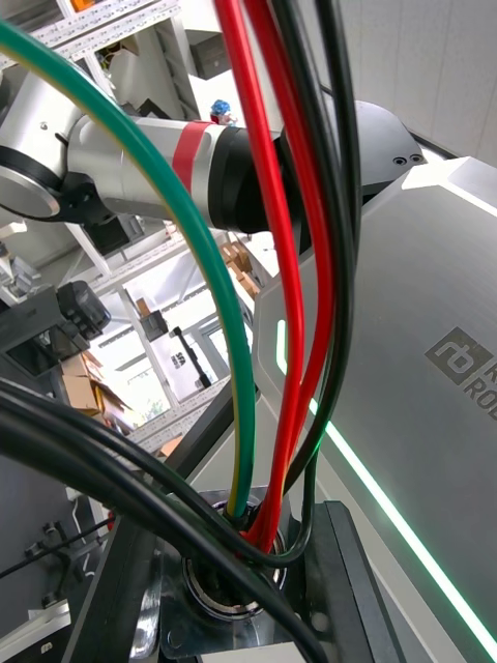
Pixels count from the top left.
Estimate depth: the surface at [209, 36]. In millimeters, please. Close to 2224 millimeters.
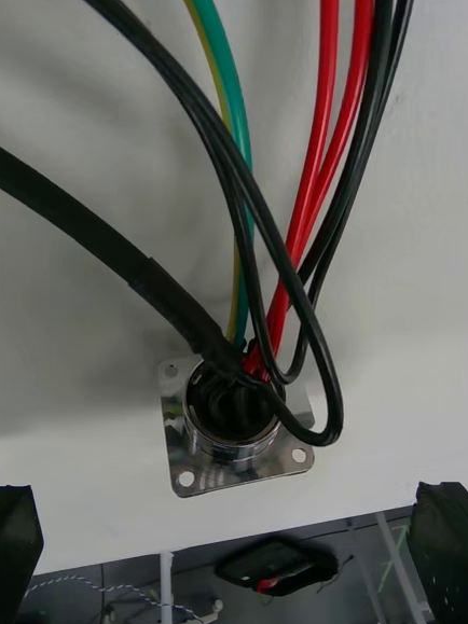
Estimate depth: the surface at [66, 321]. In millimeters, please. Close to 81 millimeters.
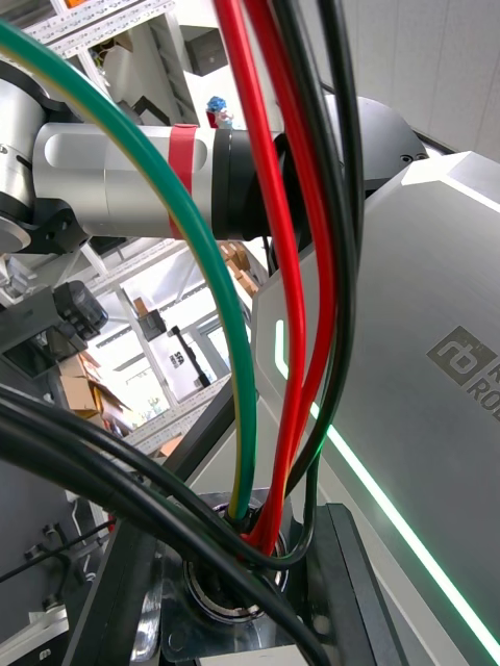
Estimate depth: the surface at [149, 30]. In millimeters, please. Close to 2462 millimeters.
